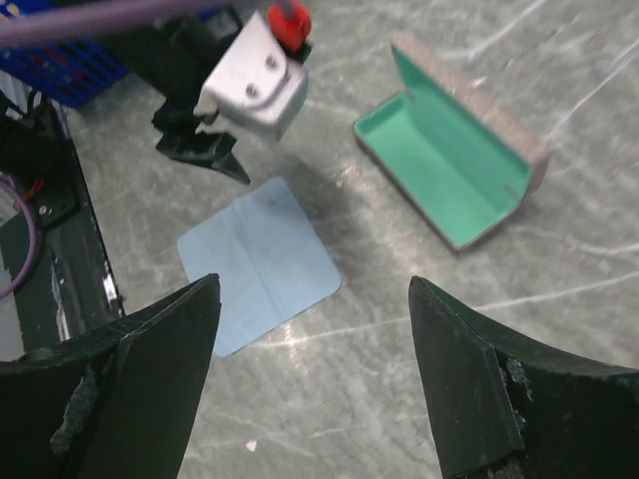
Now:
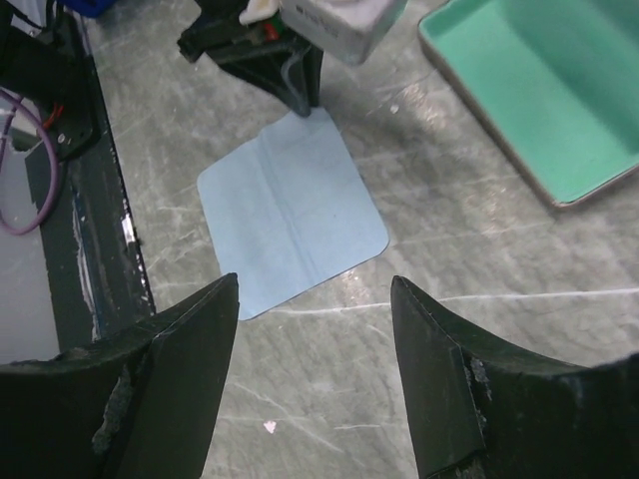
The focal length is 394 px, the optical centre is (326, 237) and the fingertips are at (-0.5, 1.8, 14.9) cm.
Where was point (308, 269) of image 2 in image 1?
[277, 309]
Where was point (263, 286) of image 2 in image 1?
[240, 326]
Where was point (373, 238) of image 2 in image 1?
[330, 280]
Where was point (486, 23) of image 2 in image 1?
[399, 125]
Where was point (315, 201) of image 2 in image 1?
[281, 254]
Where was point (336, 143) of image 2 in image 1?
[296, 209]
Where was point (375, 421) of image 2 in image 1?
[340, 425]
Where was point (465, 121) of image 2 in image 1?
[390, 192]
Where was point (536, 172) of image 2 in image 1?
[441, 226]
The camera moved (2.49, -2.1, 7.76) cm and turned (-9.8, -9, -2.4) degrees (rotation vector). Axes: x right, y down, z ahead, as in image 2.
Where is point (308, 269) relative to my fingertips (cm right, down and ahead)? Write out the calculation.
Same point in image 1: (277, 309)
Lens distortion: small
With the camera's turn undone = (277, 309) rotated by (9.8, 9, 2.4) degrees = (338, 240)
Parallax in x = 338 - 308 = 30 px
Pixels from centre = 338 - 326 = 12 px
Depth = (focal length · move right - pixels from centre · move ahead) / parallax = (394 · 2.49 - 12 · 7.76) / 30 = (981.06 - 93.12) / 30 = 887.94 / 30 = 29.6 cm
Right of the camera = (x - centre x) · depth / focal length = (308 - 326) · 29.6 / 394 = -1.4 cm
Down from the camera = (y - centre y) · depth / focal length = (269 - 237) · 29.6 / 394 = 2.4 cm
Offset = (right, down, depth) - fingertips = (-1.4, 2.4, 29.6) - (-0.5, 1.8, 14.9) = (-0.9, 0.6, 14.7) cm
Would closing now pinch that exact spot? no
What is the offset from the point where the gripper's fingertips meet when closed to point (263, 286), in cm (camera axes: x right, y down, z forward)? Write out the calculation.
Same point in image 1: (240, 326)
Lens distortion: small
With the camera's turn undone = (240, 326) rotated by (9.8, 9, 2.4) degrees = (302, 254)
Parallax in x = 302 - 263 = 39 px
Pixels from centre = 302 - 326 = -24 px
Depth = (focal length · move right - pixels from centre · move ahead) / parallax = (394 · 2.49 - (-24) · 7.76) / 39 = (981.06 - (-186.24)) / 39 = 1167.3 / 39 = 29.9 cm
Right of the camera = (x - centre x) · depth / focal length = (263 - 326) · 29.9 / 394 = -4.8 cm
Down from the camera = (y - centre y) · depth / focal length = (286 - 237) · 29.9 / 394 = 3.7 cm
Offset = (right, down, depth) - fingertips = (-4.8, 3.7, 29.9) - (-0.5, 1.8, 14.9) = (-4.3, 1.9, 15.0) cm
Would closing now pinch that exact spot? no
